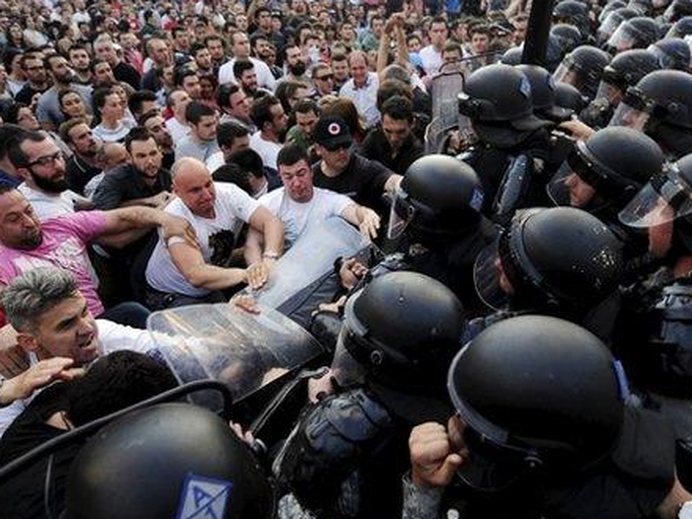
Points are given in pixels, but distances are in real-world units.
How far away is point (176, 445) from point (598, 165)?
2.39 metres

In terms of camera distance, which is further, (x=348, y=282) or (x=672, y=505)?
(x=348, y=282)

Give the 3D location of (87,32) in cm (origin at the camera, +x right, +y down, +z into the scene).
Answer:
(-691, -607, 1517)

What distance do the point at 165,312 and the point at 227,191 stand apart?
181 centimetres

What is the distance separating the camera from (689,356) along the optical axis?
182cm

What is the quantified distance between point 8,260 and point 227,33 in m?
9.96

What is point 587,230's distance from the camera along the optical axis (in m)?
2.05

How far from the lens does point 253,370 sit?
2.48m

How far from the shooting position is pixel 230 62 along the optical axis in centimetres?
888

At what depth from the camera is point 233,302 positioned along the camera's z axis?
9.45 ft

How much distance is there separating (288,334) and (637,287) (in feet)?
5.08

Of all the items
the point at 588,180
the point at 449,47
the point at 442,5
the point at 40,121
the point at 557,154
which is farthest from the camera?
the point at 442,5

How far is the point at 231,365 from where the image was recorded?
2.41 metres

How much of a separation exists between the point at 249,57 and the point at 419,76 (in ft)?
9.08

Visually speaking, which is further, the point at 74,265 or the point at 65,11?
the point at 65,11

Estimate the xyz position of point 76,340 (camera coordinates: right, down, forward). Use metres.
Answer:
(-1.22, 0.36, 2.59)

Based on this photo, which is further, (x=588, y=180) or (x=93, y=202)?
(x=93, y=202)

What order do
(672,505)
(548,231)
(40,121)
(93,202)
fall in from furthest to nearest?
(40,121) → (93,202) → (548,231) → (672,505)

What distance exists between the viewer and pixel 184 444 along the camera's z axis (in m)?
1.30

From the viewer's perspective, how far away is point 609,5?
11.6 m

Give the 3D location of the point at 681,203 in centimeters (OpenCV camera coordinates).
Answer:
(125, -21, 213)

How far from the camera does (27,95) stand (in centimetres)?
791

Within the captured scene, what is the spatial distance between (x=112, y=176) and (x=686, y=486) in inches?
169
